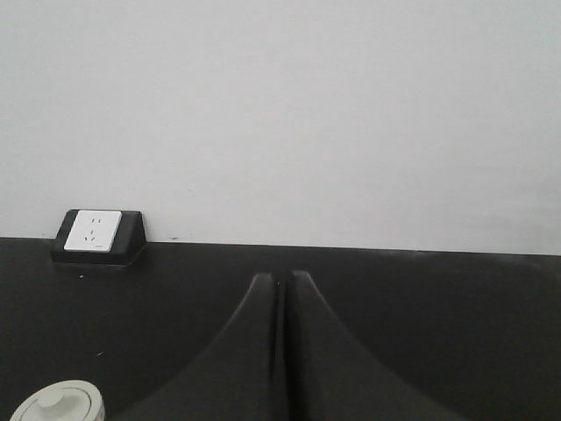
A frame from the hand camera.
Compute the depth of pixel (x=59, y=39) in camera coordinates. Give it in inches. 28.3
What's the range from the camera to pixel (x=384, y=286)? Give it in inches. 27.9
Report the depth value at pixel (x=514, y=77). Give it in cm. 67.4
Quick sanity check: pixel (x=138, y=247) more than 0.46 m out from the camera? Yes
